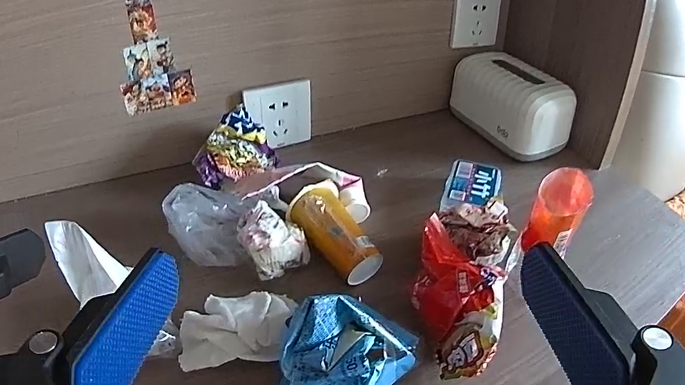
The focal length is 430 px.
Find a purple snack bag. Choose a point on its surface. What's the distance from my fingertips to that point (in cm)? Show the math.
Where the fingertips would meet: pixel (351, 252), depth ~ 12.9 cm
Purple snack bag: pixel (233, 152), depth ~ 43.2 cm
Ahead = object depth - fingertip depth = 43.2 - 12.9 = 30.3 cm
Right of the fingertips ~ -12.1 cm
Down from the fingertips ~ -1.9 cm
Straight-line distance = sqrt(ahead**2 + right**2 + down**2) = sqrt(30.3**2 + (-12.1)**2 + (-1.9)**2) = 32.7 cm
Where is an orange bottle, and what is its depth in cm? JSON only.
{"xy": [557, 207], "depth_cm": 29.2}
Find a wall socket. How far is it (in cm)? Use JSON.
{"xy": [478, 21], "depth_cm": 57.7}
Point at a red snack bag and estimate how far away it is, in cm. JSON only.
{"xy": [461, 303], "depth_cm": 26.4}
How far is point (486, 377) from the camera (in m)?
0.266
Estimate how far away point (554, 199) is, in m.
0.300
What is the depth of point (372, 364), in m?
0.226
